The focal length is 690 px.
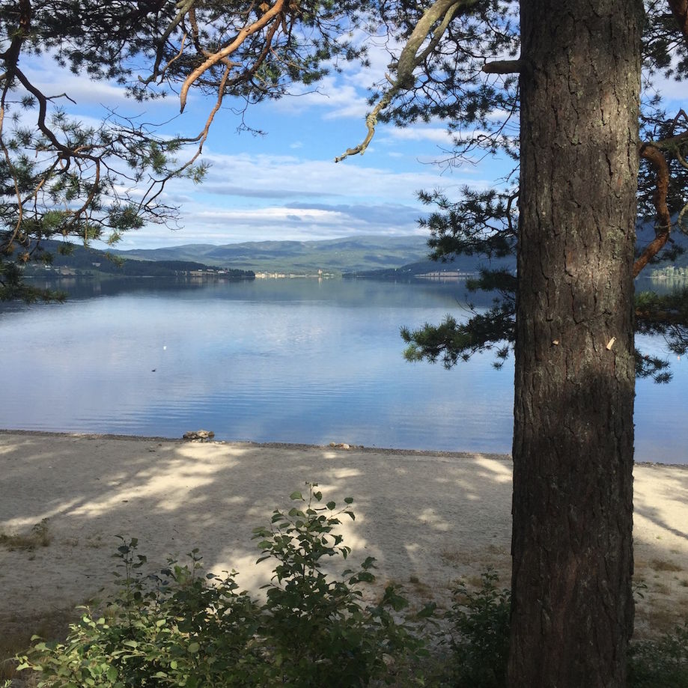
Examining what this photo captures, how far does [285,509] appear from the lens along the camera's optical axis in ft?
20.6

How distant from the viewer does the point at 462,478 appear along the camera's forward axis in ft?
25.9

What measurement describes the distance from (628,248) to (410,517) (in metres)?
4.35

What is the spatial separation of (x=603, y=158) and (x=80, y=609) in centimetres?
371

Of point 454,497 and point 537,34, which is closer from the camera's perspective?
point 537,34

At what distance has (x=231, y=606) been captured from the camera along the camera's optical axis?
2.58 metres

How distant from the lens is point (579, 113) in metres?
2.47

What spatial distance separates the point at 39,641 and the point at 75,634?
53.3 inches

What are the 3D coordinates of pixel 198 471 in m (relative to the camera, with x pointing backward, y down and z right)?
(-8.07, 1.48, -1.70)

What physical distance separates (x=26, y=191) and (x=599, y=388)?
4.31 meters

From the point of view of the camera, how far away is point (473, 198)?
5.16 metres

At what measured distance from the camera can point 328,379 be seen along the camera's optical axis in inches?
860

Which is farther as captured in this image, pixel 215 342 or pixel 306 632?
pixel 215 342

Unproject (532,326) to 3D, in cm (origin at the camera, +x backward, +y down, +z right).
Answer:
(-252, -7, 69)

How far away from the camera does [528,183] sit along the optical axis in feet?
8.42

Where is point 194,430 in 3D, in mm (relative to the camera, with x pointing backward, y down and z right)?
(-14180, 1765, -3070)

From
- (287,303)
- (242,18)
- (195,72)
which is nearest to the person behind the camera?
(195,72)

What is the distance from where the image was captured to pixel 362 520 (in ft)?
20.5

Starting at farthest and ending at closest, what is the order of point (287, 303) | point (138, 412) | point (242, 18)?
point (287, 303) > point (138, 412) > point (242, 18)

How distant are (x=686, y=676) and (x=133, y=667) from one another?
2177mm

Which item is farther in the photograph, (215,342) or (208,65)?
(215,342)

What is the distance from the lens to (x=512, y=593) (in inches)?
104

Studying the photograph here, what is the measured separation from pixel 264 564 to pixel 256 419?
10702 millimetres
